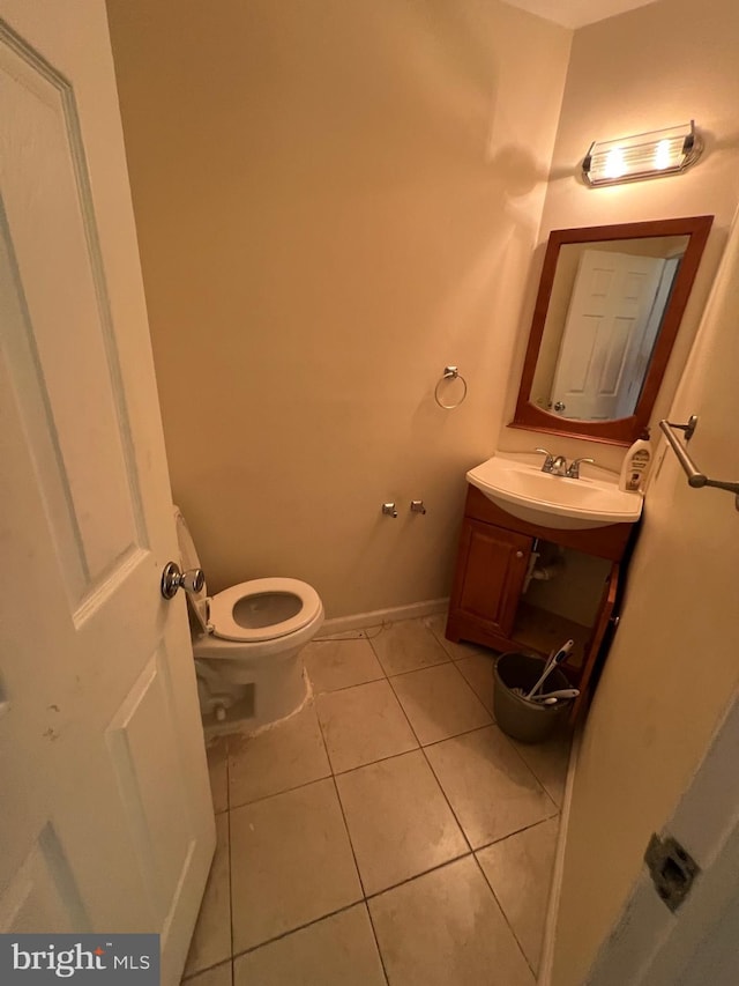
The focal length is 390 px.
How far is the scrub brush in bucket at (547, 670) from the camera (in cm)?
139.6
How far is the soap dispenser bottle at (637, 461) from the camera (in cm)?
148.4
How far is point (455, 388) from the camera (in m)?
1.643
